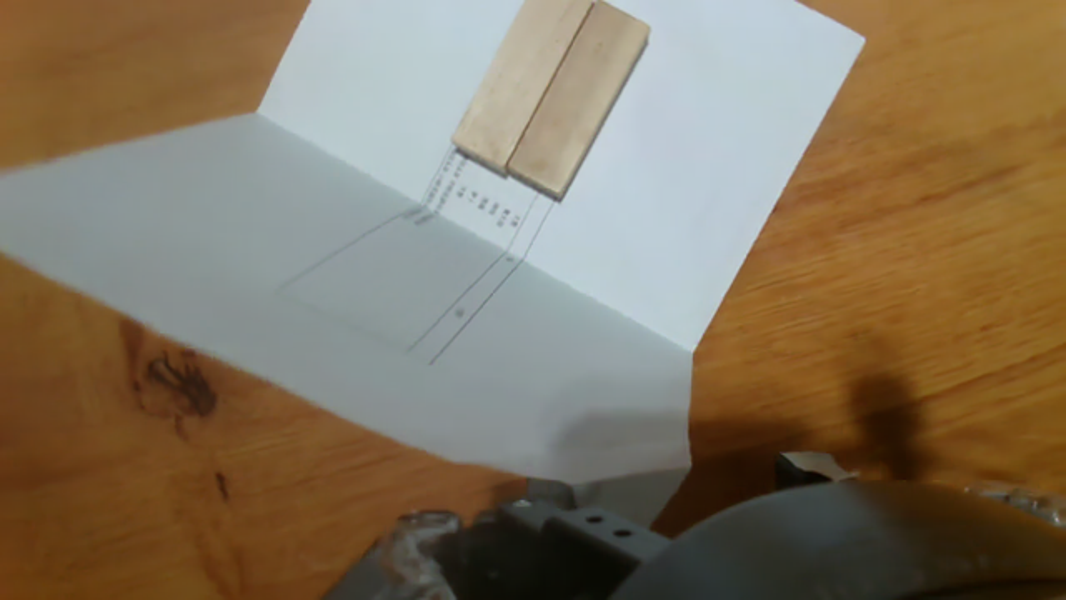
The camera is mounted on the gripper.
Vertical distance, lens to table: 31.6 centimetres
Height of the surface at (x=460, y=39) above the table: 0.0 centimetres
